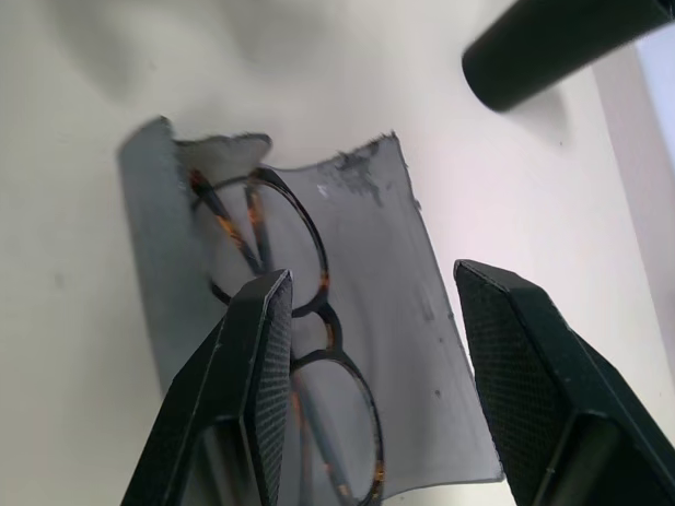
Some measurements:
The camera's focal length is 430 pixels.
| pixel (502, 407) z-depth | 77 millimeters |
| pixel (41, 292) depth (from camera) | 126 millimeters |
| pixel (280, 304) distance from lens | 87 millimeters |
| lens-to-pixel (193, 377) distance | 64 millimeters |
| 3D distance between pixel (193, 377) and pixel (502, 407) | 53 millimeters |
